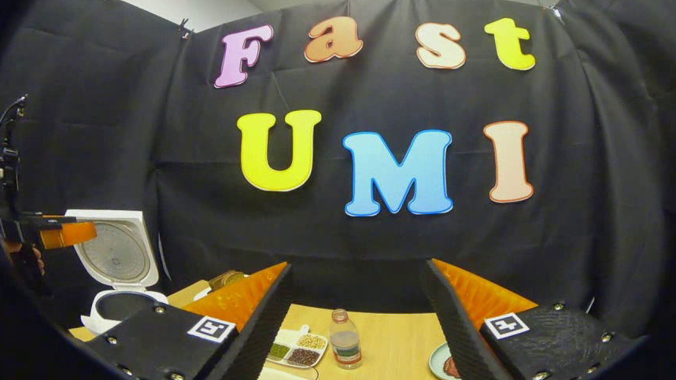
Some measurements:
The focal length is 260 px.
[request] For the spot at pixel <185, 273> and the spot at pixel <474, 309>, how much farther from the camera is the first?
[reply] approx. 85.2 centimeters
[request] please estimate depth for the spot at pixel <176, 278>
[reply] approx. 94.0 centimeters
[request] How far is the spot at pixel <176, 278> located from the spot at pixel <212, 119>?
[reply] approx. 83.1 centimeters
